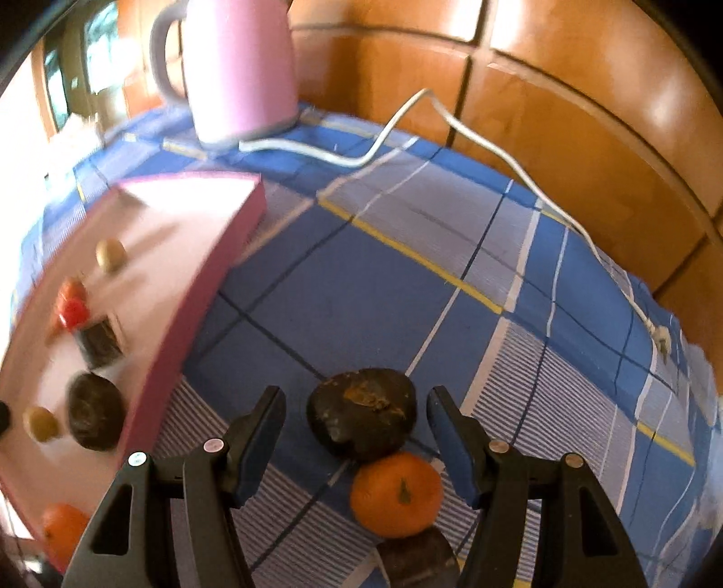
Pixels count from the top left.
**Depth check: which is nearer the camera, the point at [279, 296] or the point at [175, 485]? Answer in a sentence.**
The point at [175, 485] is closest.

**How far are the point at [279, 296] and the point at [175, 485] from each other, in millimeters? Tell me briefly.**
Best guess: 122 mm.

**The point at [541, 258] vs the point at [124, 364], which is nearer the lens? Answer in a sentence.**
The nearer one is the point at [124, 364].

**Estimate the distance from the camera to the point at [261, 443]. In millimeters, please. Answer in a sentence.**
Its depth is about 82 mm.

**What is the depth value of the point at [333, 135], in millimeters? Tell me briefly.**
Approximately 292 mm.

